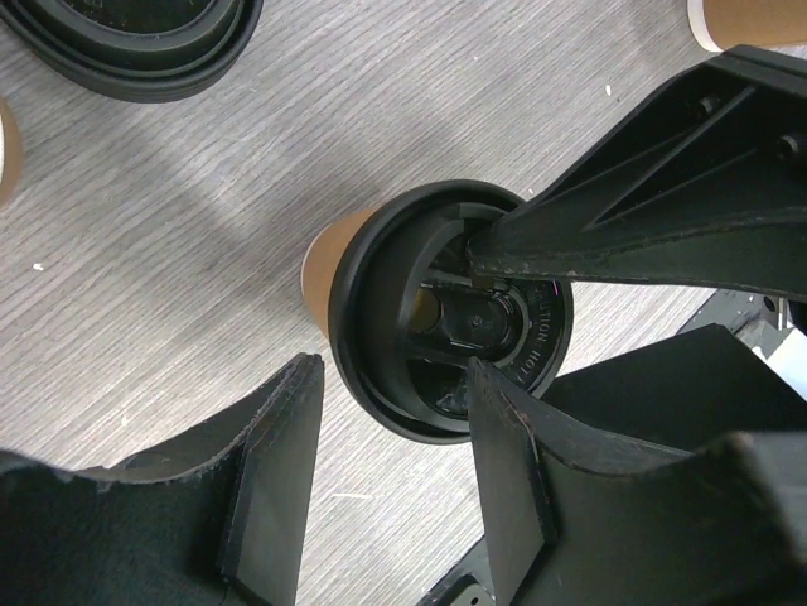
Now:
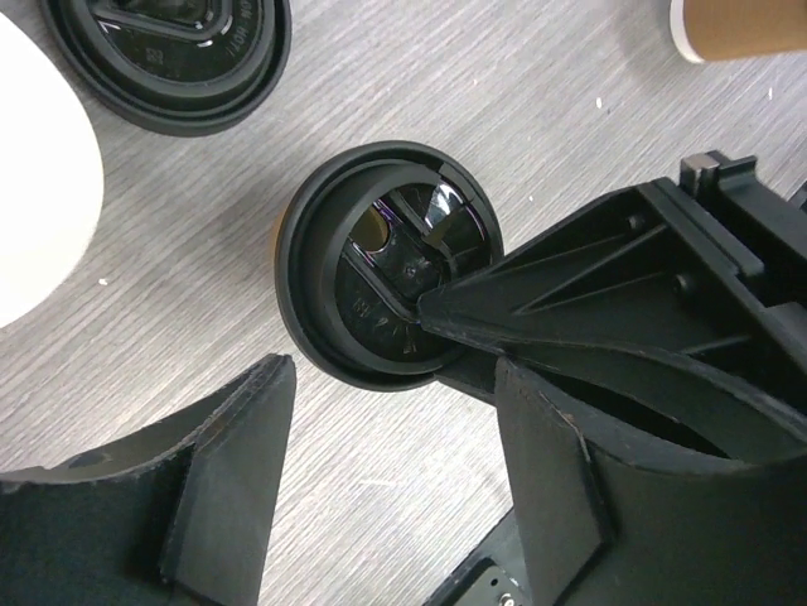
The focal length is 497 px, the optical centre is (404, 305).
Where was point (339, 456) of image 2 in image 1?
hidden
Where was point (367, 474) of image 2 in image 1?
[341, 486]
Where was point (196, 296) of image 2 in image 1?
[149, 286]
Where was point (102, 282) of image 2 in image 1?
[38, 267]
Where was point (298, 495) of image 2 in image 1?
hidden
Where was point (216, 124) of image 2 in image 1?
[173, 87]
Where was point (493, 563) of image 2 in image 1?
[474, 581]
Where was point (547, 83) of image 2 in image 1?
[554, 65]
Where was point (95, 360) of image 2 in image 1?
[27, 357]
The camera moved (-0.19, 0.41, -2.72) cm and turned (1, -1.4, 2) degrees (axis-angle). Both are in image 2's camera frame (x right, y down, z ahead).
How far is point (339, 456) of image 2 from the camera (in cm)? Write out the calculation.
In image 1: hidden, so can't triangulate
Estimated depth: about 28.8 cm
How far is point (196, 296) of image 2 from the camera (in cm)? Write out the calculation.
In image 1: (149, 286)
Lens distortion: small
Corrected for the turn = (149, 286) rotated by (-1, 1.4, -2) degrees = (164, 303)
Parallax in x = 164 - 196 = -32 px
Pixels from centre = 164 - 404 = -240 px
Depth = (focal length * move right - pixels from centre * move ahead) / parallax = (497 * (-0.19) - (-240) * (-2.72)) / (-32) = (-94.43 - 652.8) / (-32) = -747.23 / (-32) = 23.4 cm
